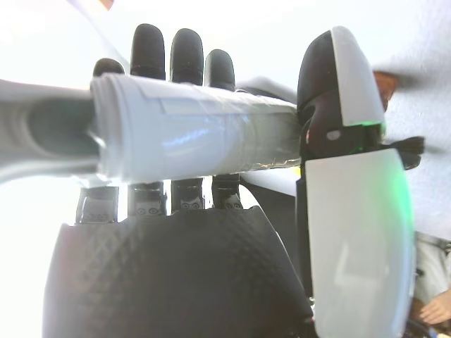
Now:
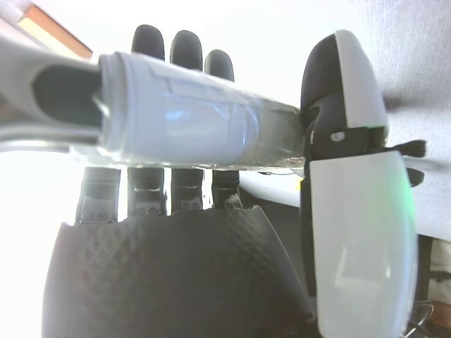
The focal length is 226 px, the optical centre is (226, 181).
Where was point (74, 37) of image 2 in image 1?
out of view
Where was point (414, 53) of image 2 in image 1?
[434, 31]
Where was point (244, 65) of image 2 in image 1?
[270, 30]
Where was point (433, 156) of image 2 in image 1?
[431, 141]
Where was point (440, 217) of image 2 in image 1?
[424, 209]
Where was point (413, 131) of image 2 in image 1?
[419, 113]
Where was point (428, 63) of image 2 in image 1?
[445, 42]
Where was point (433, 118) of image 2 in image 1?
[439, 100]
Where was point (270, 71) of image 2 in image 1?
[296, 39]
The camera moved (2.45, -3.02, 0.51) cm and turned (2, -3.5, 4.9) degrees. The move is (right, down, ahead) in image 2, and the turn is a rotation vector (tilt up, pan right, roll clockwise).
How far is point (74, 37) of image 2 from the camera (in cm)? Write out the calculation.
Match in image 1: out of view, so can't triangulate
Estimated depth: about 23.6 cm
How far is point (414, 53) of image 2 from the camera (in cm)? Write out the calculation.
Match in image 1: (434, 31)
Lens distortion: too large to triangulate
Estimated depth: about 12.9 cm
